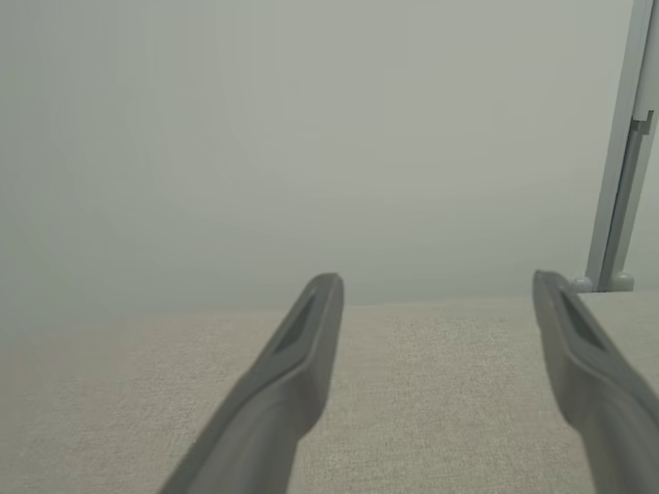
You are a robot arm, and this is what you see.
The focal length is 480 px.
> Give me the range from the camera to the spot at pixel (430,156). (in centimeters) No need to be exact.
64 cm
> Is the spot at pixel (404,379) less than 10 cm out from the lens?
no
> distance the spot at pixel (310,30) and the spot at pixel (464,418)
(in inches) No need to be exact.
19 in
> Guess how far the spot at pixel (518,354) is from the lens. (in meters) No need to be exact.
0.33 m
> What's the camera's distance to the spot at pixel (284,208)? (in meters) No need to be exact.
0.68 m
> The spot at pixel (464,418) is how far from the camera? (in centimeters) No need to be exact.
28 cm
